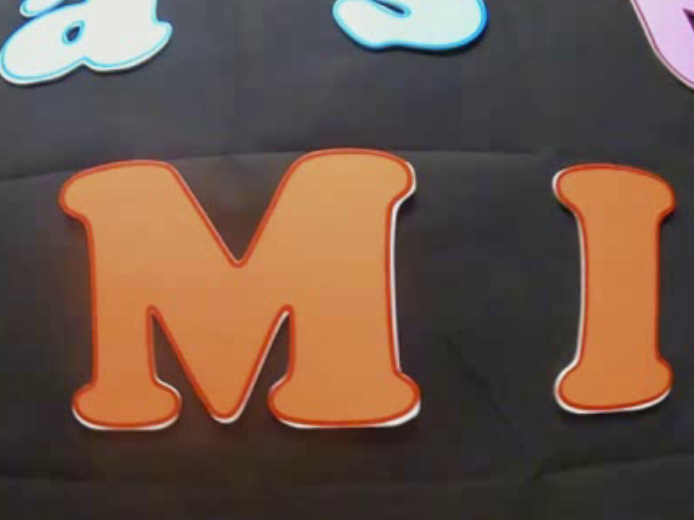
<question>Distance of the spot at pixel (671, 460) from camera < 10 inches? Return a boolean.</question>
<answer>false</answer>
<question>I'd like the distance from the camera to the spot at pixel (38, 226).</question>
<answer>~22.4 inches</answer>
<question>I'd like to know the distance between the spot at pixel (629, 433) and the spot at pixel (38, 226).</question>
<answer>~28.2 inches</answer>
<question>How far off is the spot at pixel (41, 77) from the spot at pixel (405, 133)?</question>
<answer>~17.2 inches</answer>
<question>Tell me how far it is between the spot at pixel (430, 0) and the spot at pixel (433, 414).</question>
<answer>~21.2 inches</answer>
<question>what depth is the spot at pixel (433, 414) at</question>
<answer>~21.9 inches</answer>
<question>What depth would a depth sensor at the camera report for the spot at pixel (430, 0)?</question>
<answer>~24.6 inches</answer>
